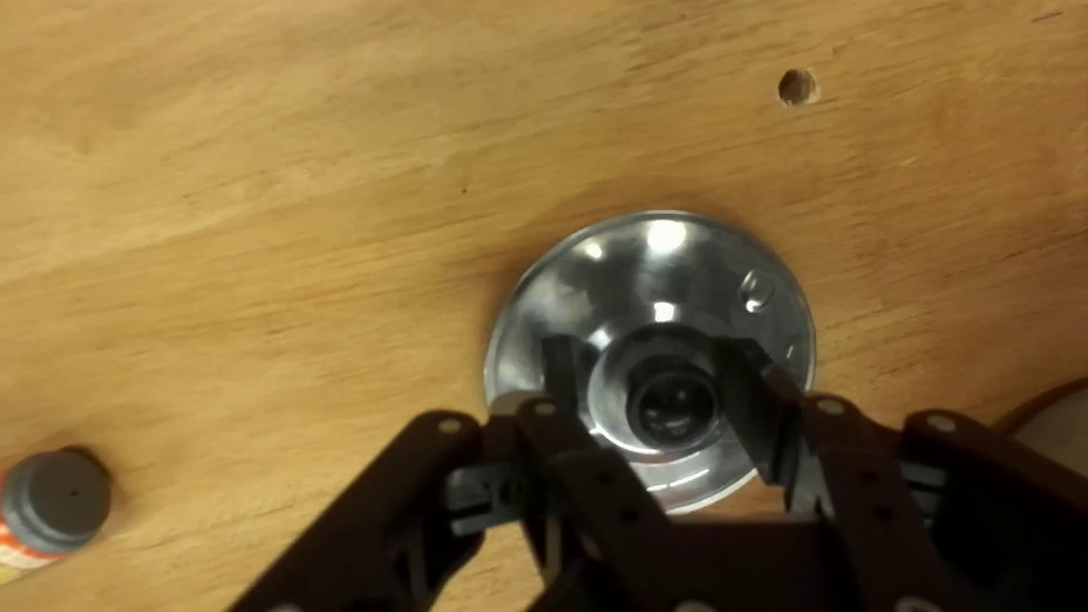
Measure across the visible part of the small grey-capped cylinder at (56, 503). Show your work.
True span ≈ 2.9 cm
Endpoints: (56, 450), (56, 561)
Apparent span = 561 - 450 = 111 px
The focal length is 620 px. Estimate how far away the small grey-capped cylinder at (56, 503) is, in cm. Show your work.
Distance from the camera = focal length · true span / apparent span = 620 · 2.9 / 111 = 16.2 cm
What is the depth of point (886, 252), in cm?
18.1
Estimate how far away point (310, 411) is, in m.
0.183
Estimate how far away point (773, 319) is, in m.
0.172
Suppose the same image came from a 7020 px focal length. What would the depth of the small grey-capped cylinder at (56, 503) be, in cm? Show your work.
Distance from the camera = focal length · true span / apparent span = 7020 · 2.9 / 111 = 183.4 cm
